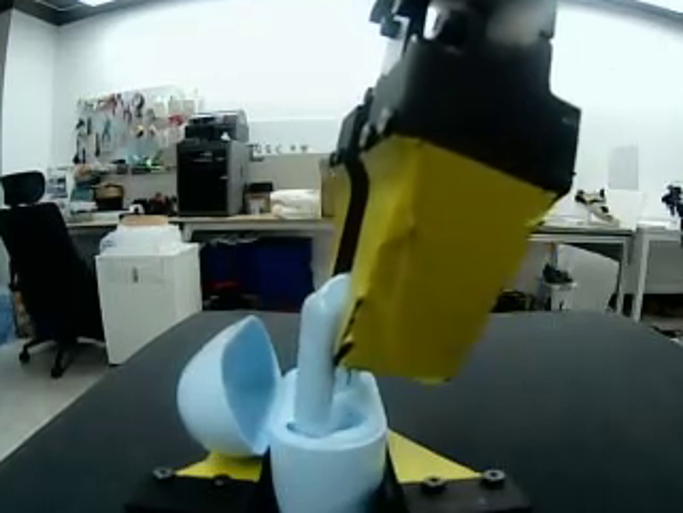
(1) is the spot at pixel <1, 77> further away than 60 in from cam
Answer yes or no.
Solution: Yes.
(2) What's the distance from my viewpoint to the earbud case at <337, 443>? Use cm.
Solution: Somewhere near 8.2 cm.
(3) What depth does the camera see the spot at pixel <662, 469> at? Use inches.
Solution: Roughly 9.5 in from the viewpoint.
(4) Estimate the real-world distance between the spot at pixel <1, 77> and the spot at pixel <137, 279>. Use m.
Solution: 2.269 m
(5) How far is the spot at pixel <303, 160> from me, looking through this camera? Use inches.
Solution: The spot at pixel <303, 160> sits about 116.4 in away.
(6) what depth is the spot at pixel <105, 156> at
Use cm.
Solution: The depth is 314.6 cm.
